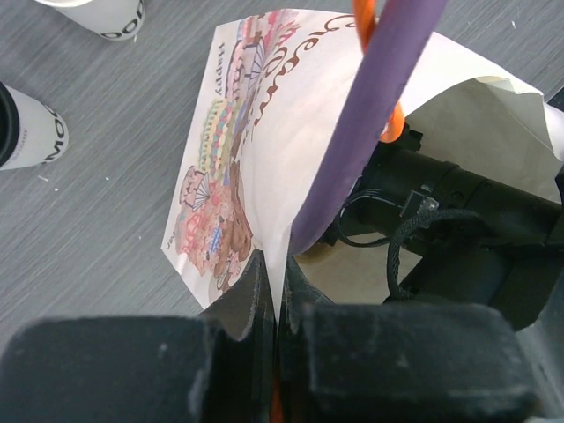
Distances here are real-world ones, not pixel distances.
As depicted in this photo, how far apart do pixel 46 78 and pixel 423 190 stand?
0.388 metres

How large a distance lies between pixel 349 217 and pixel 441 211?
0.057 m

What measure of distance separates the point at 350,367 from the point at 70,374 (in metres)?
0.025

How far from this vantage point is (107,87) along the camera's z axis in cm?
36.4

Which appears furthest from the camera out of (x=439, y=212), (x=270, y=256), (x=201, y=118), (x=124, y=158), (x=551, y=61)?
(x=551, y=61)

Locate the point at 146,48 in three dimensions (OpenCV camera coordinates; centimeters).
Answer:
(-14.4, -17.4, 36.3)

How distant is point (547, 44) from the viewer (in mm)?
397

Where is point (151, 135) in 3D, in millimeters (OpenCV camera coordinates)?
(-143, -85, 374)

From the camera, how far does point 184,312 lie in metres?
0.400

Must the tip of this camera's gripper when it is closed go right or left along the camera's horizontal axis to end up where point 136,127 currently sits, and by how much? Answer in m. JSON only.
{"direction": "left", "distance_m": 0.155}

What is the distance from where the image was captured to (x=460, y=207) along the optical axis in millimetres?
178

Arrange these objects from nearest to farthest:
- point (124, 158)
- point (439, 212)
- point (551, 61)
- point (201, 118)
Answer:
point (439, 212) → point (201, 118) → point (124, 158) → point (551, 61)

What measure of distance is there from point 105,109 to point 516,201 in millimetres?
378

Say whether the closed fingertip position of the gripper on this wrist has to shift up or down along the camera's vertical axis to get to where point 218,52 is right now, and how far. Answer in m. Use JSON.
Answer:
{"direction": "up", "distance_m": 0.178}

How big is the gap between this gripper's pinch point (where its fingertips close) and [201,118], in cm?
24.3

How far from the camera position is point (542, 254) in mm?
138

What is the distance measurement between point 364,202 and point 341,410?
0.615 ft

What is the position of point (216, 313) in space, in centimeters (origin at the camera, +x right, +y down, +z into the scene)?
(-1.6, 2.3, 8.1)

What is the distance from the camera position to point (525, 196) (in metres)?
0.174

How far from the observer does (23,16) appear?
1.146 feet

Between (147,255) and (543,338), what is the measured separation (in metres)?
0.366

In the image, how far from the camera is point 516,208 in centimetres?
16.6

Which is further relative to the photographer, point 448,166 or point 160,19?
point 160,19

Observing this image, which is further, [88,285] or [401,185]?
[88,285]

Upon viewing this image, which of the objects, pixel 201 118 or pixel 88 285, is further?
pixel 88 285

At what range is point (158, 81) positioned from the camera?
36.8 centimetres

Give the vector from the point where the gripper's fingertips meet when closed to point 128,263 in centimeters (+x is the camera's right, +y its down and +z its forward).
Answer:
(-17.1, 3.8, 23.9)
